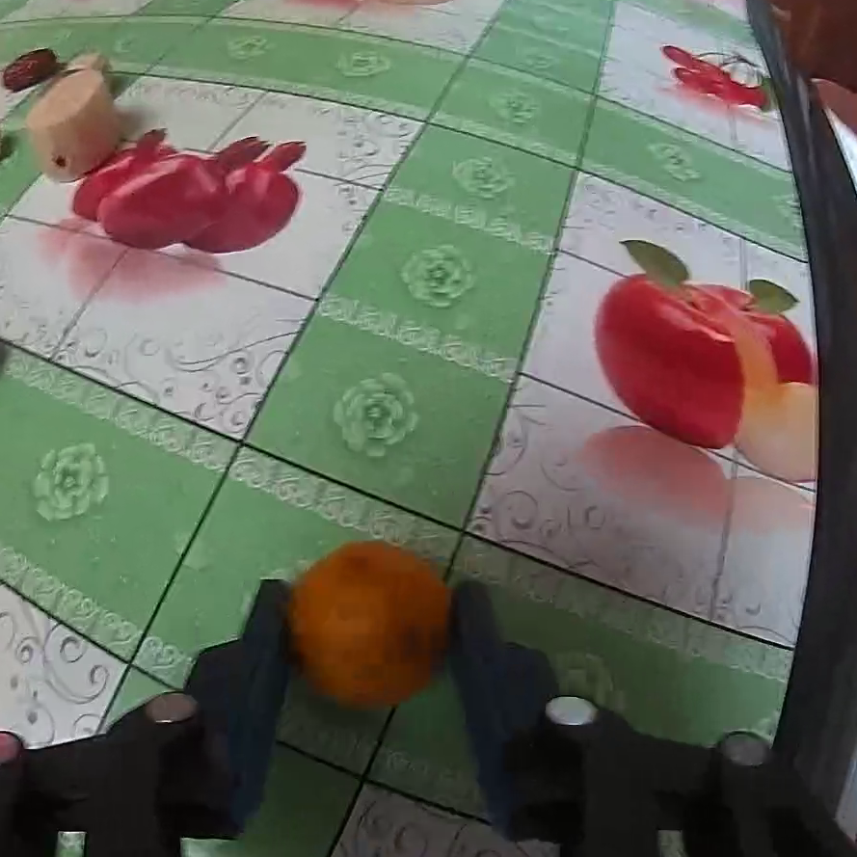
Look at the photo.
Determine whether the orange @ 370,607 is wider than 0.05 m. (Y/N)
N
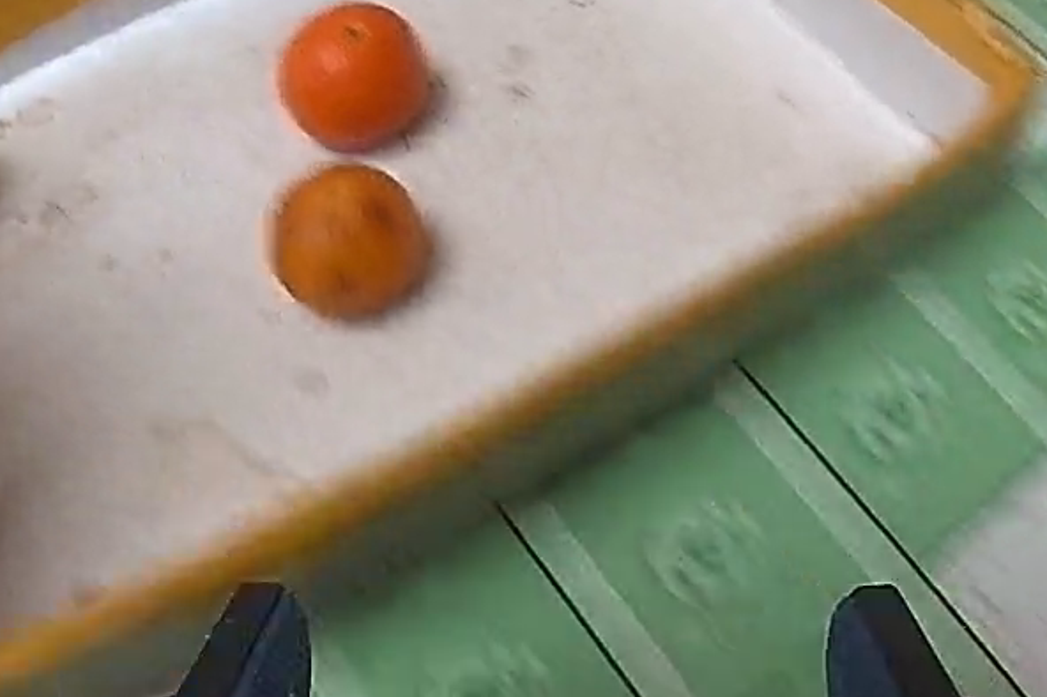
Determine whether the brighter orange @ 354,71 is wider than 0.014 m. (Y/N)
Y
